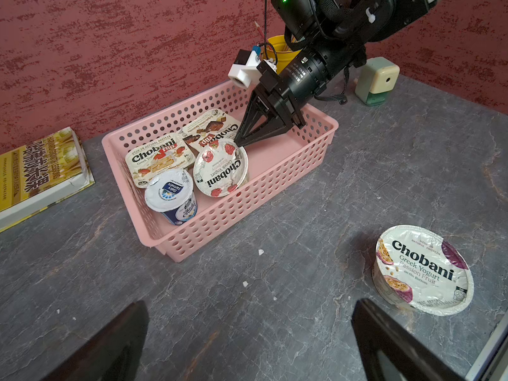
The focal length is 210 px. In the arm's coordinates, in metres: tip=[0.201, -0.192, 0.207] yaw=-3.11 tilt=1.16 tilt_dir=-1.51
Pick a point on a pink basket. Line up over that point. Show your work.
Pink basket: at (240, 204)
Where the gripper would land: (262, 351)
Gap right in the image ≈ -0.026 m
Gap up in the image ≈ 0.166 m
Image right, in the arm's axes = (cos(yaw), sin(yaw)) = (cos(-3.11), sin(-3.11)) = (-1.000, -0.032)
Image up, in the arm's axes = (-sin(yaw), cos(yaw)) = (0.032, -1.000)
Move = gap right * image right + gap up * image up = -0.026 * (-1.000, -0.032) + 0.166 * (0.032, -1.000) = (0.031, -0.165) m
Target = tip + move = (0.201, -0.192) + (0.031, -0.165) = (0.232, -0.357) m
Length of the move = sqrt(0.031^2 + (-0.165)^2) = 0.168 m
Lined up to begin with (within 0.02 m)? 0.168 >= 0.02, so no
